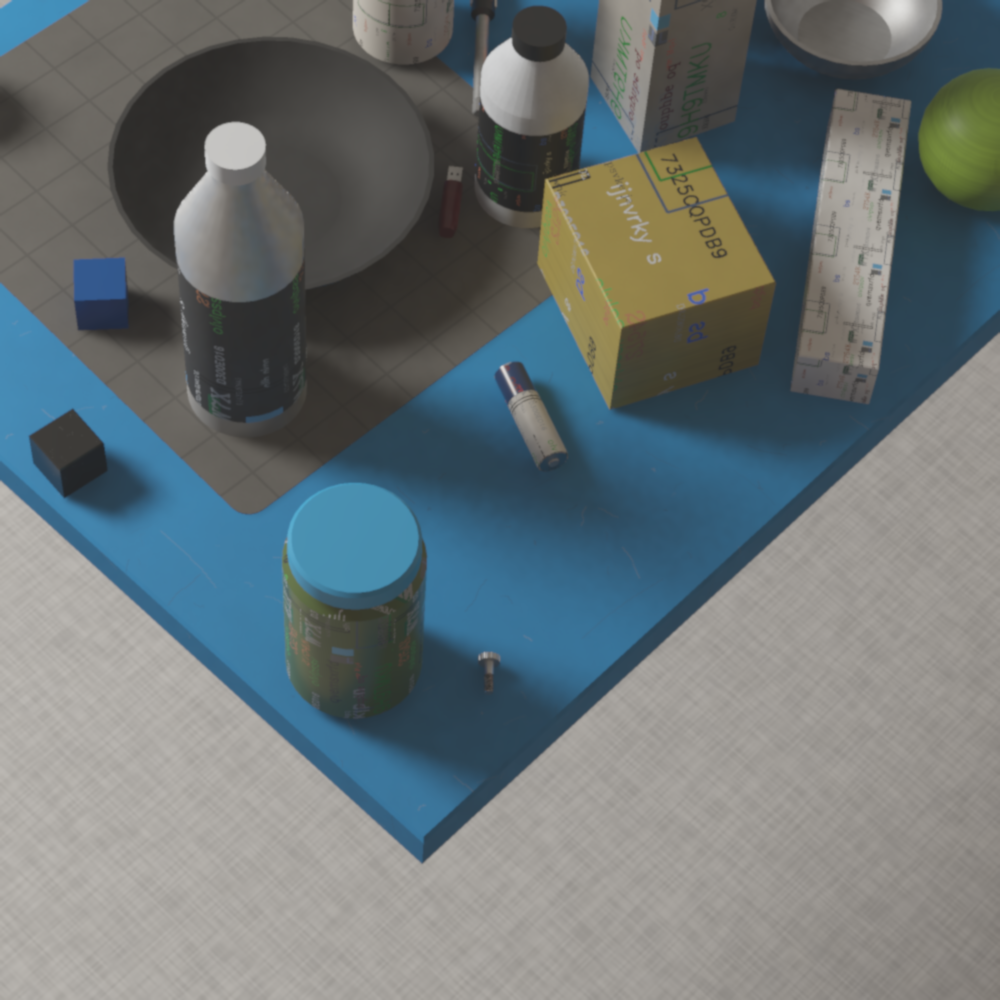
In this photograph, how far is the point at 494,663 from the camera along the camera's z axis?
152.2 cm

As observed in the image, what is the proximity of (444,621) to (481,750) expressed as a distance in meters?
0.08

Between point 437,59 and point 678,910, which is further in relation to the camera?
point 678,910

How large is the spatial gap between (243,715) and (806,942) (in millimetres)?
532

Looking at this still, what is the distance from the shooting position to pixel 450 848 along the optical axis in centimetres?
248.3

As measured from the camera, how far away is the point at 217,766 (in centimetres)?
251.5

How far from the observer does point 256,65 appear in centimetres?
170.3

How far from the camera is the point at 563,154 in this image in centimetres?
163.5

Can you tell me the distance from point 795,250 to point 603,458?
0.19m

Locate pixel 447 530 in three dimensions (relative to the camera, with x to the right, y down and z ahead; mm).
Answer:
(-29, 17, 1571)

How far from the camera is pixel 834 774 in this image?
8.329 feet

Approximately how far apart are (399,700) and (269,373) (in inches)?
7.61

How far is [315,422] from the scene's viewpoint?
5.261 feet

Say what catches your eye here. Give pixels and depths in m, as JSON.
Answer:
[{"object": "block", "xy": [68, 453], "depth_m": 1.551}, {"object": "bowl", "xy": [310, 134], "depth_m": 1.706}]

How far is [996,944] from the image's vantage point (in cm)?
245.9

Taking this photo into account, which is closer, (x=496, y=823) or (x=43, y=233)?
(x=43, y=233)

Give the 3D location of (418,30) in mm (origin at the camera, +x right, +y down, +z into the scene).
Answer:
(-49, -281, 1713)

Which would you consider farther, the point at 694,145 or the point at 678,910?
the point at 678,910
